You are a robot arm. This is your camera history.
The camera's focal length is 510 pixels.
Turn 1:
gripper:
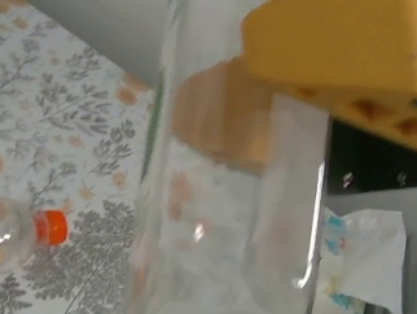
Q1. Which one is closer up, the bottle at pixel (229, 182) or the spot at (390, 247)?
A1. The bottle at pixel (229, 182).

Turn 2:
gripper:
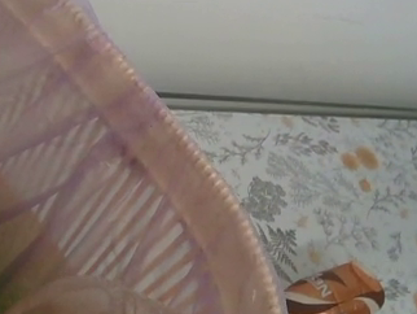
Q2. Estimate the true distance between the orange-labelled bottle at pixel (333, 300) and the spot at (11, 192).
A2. Somewhere around 354 millimetres.

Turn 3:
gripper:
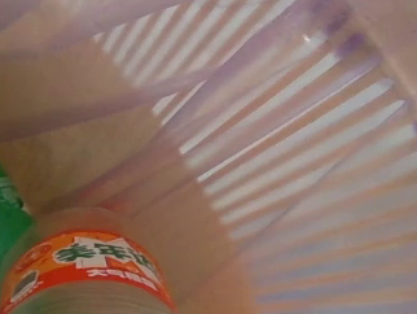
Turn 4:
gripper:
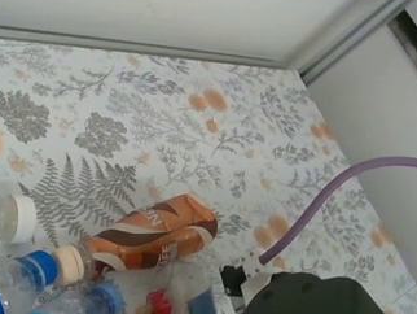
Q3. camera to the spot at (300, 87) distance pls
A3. It's about 925 millimetres away.

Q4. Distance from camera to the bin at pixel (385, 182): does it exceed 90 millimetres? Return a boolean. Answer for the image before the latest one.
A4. true

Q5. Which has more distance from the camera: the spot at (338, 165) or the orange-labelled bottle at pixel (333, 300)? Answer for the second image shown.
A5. The spot at (338, 165) is deeper.

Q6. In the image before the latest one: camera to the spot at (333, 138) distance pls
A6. 125 millimetres or so.

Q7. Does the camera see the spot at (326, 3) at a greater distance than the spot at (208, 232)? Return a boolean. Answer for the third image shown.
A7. false

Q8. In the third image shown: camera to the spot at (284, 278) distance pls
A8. 155 millimetres, roughly.

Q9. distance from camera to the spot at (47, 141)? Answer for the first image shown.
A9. The camera is 527 millimetres from the spot at (47, 141).

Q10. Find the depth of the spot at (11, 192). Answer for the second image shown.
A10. Close to 229 millimetres.

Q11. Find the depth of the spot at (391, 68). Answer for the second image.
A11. 821 millimetres, roughly.

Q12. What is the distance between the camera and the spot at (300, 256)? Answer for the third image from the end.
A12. Depth: 578 millimetres.

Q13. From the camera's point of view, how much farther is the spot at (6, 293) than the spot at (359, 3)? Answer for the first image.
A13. The spot at (6, 293) sits 294 millimetres further back.

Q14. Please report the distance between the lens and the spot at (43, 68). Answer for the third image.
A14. 188 millimetres or so.

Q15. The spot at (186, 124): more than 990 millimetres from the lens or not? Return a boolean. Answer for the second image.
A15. false

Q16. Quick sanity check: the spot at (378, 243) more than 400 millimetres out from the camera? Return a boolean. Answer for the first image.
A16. true

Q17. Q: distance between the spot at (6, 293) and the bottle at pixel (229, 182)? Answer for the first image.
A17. ~342 millimetres

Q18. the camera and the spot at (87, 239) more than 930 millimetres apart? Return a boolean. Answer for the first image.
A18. false

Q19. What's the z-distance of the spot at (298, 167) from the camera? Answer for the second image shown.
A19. Roughly 659 millimetres.

